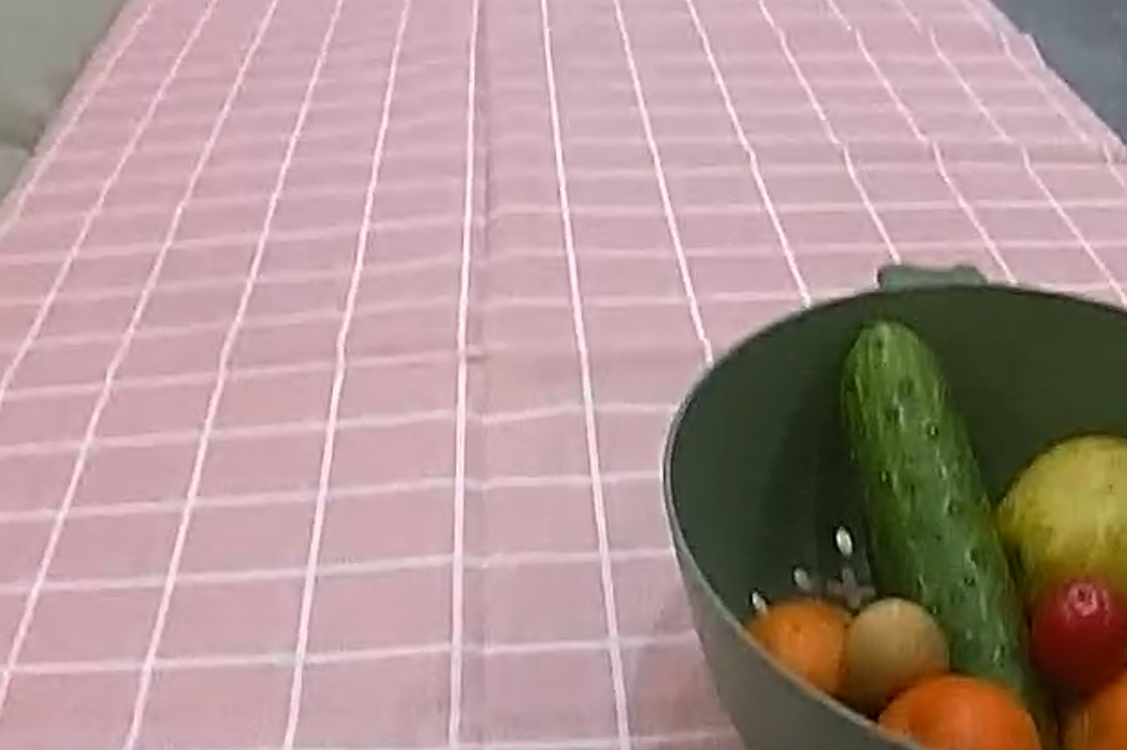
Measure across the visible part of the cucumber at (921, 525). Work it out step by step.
Physical size: about 3.5 cm
Edges: (867, 541), (991, 505)
Size in pixels = sqrt((991 - 867)^2 + (541 - 505)^2) = 129 px
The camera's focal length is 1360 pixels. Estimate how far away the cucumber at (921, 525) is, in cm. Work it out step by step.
Depth = focal length * physical size / size in pixels = 1360 * 3.5 / 129 = 36.9 cm
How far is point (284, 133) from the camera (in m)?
0.694
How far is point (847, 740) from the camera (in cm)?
26.7
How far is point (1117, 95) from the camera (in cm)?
168.6
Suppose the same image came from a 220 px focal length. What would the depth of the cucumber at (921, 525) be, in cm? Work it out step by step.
Depth = focal length * physical size / size in pixels = 220 * 3.5 / 129 = 6.0 cm
